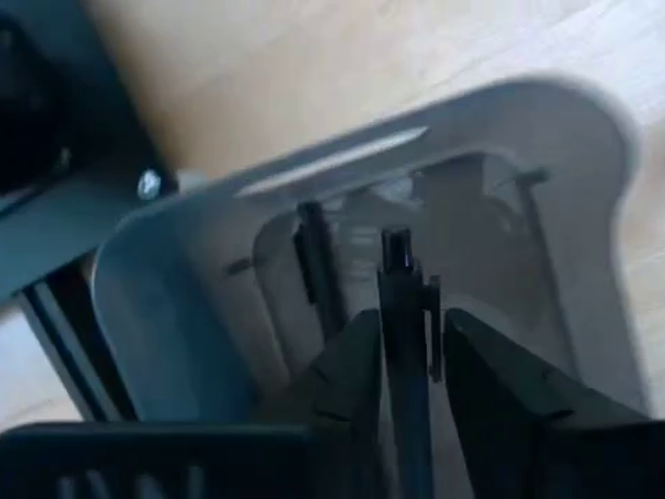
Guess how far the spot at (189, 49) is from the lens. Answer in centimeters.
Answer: About 20.2 cm from the camera.
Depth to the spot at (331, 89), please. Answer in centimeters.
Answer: 19.1 cm or so.
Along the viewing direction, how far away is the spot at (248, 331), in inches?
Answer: Maybe 8.5 in.
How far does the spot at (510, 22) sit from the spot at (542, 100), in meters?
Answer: Somewhere around 0.033 m.
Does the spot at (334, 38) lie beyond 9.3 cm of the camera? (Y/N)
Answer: Y.
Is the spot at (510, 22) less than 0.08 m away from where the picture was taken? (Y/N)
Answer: N.
